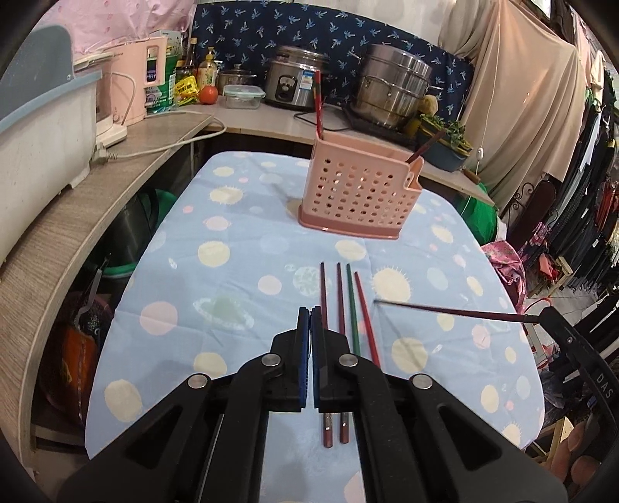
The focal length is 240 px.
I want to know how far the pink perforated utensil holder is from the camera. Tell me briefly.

The pink perforated utensil holder has a depth from the camera of 339mm.

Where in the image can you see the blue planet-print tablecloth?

(240, 240)

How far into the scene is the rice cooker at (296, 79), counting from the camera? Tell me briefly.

The rice cooker at (296, 79) has a depth from the camera of 702mm.

